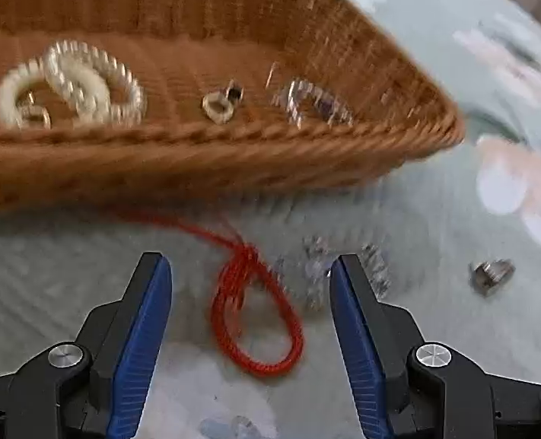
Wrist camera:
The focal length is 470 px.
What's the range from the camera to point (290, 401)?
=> I'd estimate 0.171 metres.
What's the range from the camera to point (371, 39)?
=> I'd estimate 0.281 metres.
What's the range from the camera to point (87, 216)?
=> I'd estimate 0.187 metres.
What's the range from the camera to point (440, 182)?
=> I'd estimate 0.310 metres.
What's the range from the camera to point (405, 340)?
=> I'd estimate 0.089 metres.
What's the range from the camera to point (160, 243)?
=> I'd estimate 0.195 metres.
